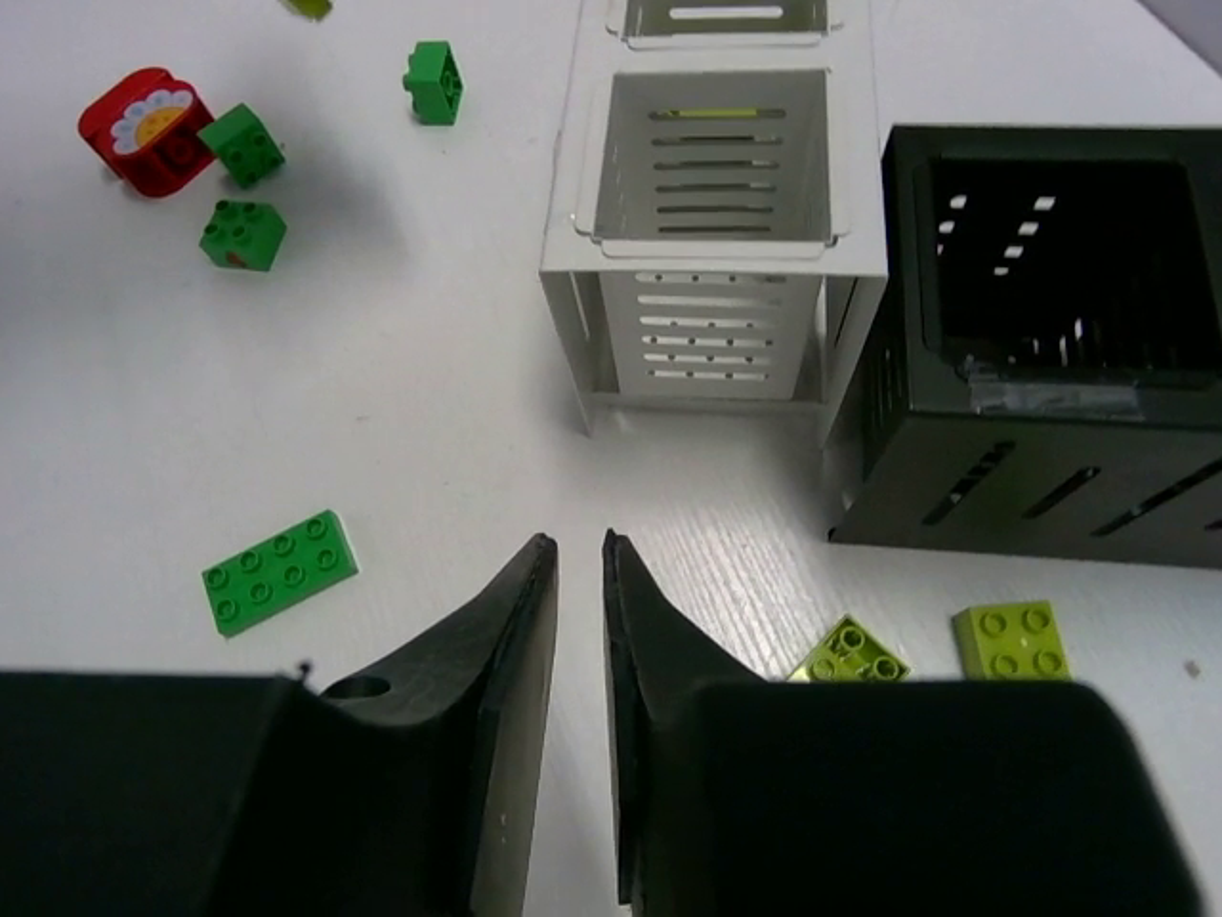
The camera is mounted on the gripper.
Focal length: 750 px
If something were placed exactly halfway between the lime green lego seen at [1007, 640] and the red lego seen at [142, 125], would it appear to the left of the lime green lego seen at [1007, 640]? Yes
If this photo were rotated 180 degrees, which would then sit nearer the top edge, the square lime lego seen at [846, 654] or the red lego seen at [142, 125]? The square lime lego
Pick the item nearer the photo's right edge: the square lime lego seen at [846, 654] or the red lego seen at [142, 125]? The square lime lego
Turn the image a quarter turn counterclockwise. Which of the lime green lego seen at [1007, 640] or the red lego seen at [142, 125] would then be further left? The red lego
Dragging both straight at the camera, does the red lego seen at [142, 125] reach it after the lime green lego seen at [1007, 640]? Yes
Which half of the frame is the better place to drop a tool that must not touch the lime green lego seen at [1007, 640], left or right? Left
